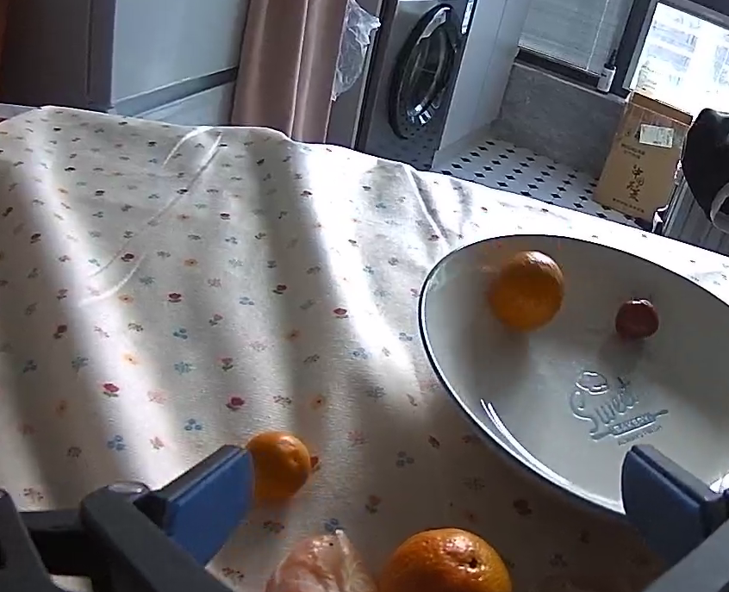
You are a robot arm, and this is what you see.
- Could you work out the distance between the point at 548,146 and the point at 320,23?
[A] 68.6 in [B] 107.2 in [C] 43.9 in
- [A] 68.6 in
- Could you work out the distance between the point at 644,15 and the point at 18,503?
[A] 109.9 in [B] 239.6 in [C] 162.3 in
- [A] 109.9 in
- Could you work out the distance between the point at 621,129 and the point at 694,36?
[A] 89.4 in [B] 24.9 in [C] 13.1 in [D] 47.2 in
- [B] 24.9 in
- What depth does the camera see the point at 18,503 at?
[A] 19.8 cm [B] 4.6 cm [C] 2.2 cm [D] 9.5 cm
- [A] 19.8 cm
